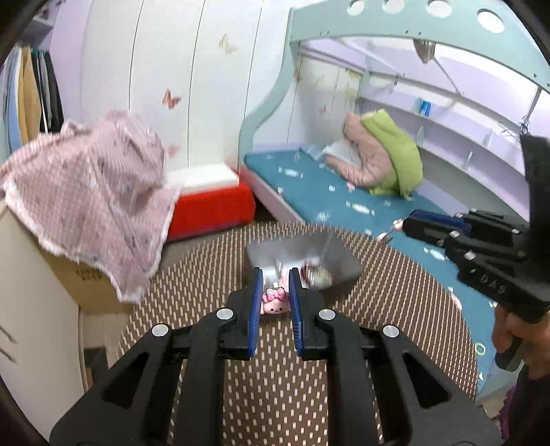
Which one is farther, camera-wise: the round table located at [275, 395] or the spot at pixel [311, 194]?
The spot at pixel [311, 194].
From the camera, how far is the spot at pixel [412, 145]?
1.178 m.
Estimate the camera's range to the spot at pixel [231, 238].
0.379 m.
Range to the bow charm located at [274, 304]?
0.119 m.
